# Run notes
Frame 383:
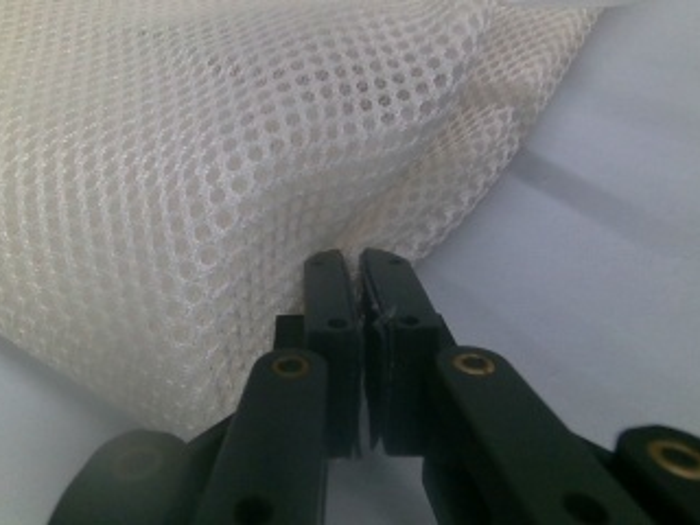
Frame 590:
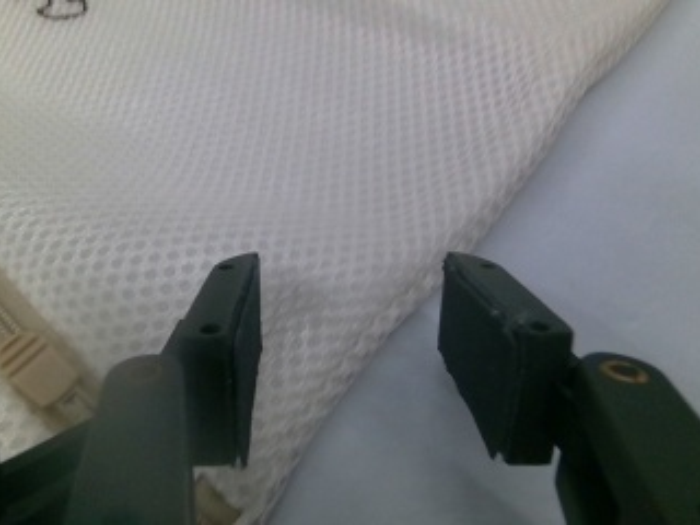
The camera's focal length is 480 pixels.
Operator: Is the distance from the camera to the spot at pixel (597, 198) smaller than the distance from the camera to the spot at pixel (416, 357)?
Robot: No
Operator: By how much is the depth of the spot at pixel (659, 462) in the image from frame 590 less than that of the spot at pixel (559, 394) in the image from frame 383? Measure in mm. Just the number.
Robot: 78
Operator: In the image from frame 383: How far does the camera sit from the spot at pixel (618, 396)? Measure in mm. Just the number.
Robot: 132
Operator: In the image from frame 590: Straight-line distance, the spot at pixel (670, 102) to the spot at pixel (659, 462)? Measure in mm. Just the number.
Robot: 148
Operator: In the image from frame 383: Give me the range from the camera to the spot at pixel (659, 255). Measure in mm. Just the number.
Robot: 152
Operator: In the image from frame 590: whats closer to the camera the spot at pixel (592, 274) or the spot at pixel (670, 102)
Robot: spot at pixel (592, 274)
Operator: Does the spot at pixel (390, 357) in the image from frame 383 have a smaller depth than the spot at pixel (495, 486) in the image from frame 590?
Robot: Yes
